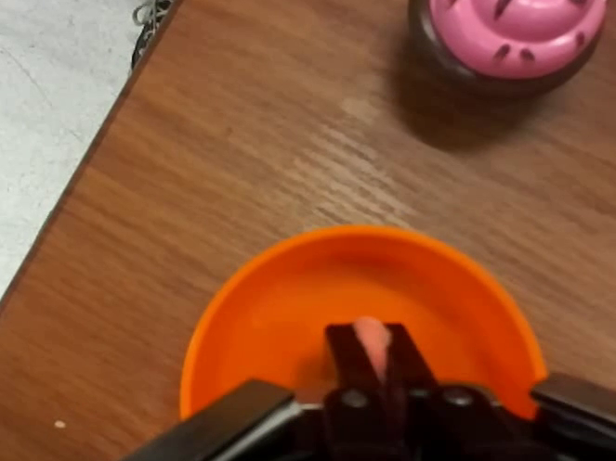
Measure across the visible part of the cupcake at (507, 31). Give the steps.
True span ≈ 4.7 cm
Opposite edges: (410, 31), (602, 31)
Apparent span = 602 - 410 = 192 px
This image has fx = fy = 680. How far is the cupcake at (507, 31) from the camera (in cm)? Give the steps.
Depth = focal length × true span / apparent span = 680 × 4.7 / 192 = 16.6 cm
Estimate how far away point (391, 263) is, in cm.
19.0
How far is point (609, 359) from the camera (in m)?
0.194
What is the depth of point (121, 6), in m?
1.032
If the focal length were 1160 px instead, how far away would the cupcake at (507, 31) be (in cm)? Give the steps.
Depth = focal length × true span / apparent span = 1160 × 4.7 / 192 = 28.4 cm
